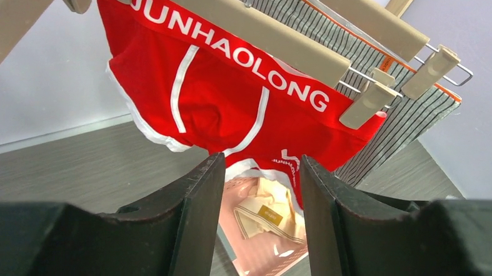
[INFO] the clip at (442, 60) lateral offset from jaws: 17.0 cm to the right
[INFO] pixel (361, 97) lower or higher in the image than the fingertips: higher
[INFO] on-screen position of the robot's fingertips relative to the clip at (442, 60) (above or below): below
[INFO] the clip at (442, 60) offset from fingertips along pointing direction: 12.7 cm
